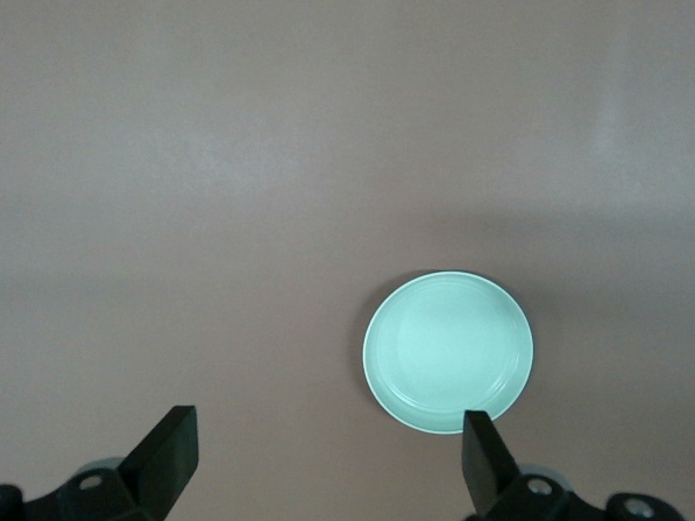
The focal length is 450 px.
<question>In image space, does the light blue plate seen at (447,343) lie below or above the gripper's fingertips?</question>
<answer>Above.</answer>
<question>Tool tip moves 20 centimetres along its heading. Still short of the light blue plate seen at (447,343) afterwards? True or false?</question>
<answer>True.</answer>
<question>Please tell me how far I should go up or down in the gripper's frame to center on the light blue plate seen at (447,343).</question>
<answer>Down: 7.0 centimetres.</answer>
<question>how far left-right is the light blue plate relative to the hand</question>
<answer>Right: 11.6 centimetres.</answer>
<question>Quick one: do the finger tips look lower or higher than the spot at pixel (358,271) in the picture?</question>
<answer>Lower.</answer>
